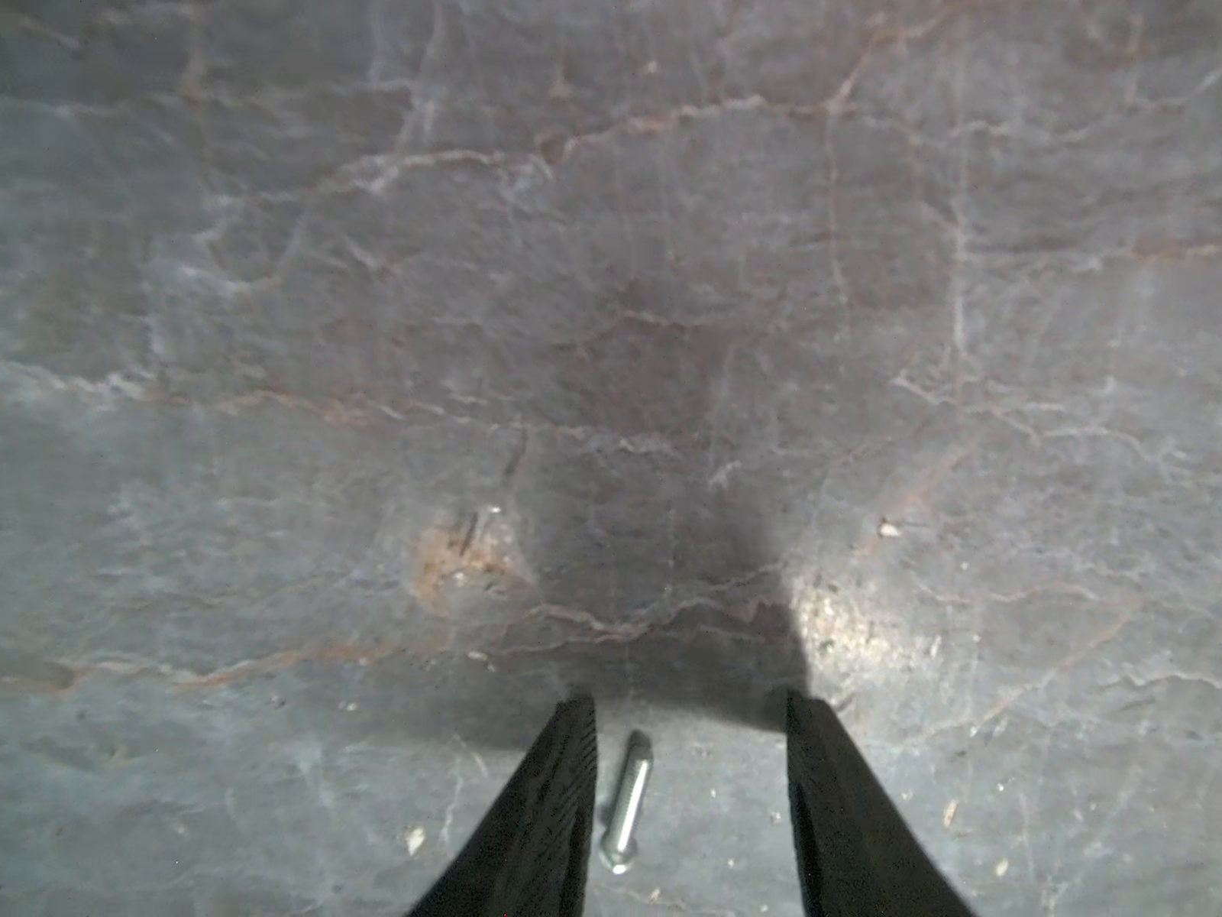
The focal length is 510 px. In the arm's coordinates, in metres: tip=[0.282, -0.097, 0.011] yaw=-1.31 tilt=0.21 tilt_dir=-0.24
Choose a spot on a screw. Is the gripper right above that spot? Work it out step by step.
Screw: pixel (619, 848)
Spot straight below the gripper: (684, 727)
Offset right in the picture ≈ -0.013 m
Offset up in the picture ≈ -0.026 m
Picture right, in the arm's axes = (cos(yaw), sin(yaw)) = (cos(-1.31), sin(-1.31)) = (0.258, -0.966)
Picture up, in the arm's axes = (-sin(yaw), cos(yaw)) = (0.966, 0.258)
Move = offset right × picture right + offset up × picture up = -0.013 × (0.258, -0.966) + (-0.026) × (0.966, 0.258) = (-0.028, 0.006) m
Target = tip + move = (0.282, -0.097) + (-0.028, 0.006) = (0.254, -0.091) m
Distance to move = √((-0.028)² + 0.006²) = 0.029 m
Lined up (within 0.02 m)? 0.029 ≥ 0.02, so no
